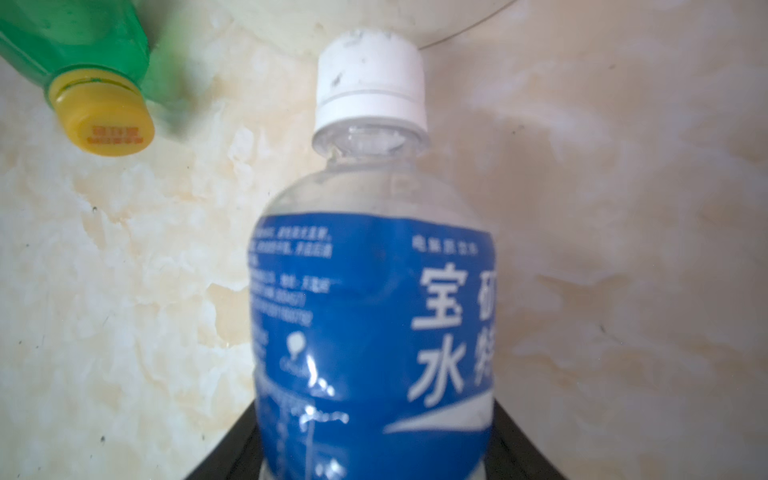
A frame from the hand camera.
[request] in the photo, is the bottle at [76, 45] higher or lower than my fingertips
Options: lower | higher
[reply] higher
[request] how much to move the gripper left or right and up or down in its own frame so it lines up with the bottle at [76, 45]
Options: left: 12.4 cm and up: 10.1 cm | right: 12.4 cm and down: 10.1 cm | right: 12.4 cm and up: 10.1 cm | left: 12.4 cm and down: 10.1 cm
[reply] left: 12.4 cm and up: 10.1 cm
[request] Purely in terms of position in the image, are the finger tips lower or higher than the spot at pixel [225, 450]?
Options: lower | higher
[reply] higher
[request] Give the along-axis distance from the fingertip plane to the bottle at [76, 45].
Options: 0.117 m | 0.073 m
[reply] 0.073 m
